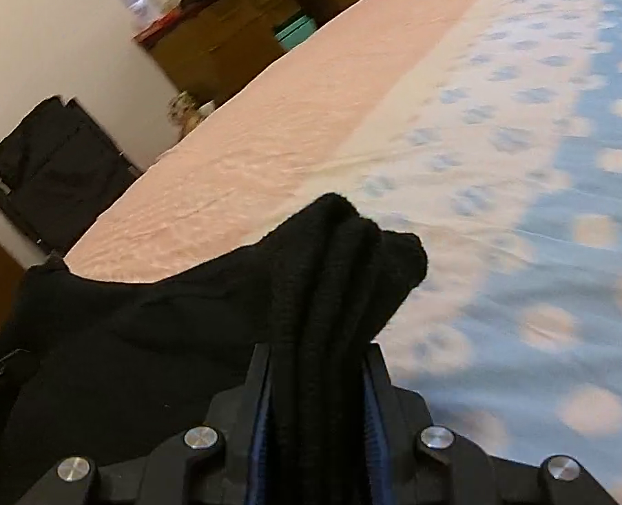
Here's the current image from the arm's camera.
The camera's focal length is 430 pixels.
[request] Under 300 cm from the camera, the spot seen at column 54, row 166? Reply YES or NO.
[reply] YES
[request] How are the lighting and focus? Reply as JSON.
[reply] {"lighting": "dim indoor", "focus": "slightly soft"}
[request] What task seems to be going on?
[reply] A gripper is holding a piece of black fabric over a bed, perhaps to fold or move it.
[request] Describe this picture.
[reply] A gripper pinches a bunched-up black cloth above a bed with a pink, white and blue patterned cover, with a pale wall and some household items in the background.
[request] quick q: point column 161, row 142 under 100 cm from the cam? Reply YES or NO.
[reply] NO
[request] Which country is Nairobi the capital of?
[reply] Kenya
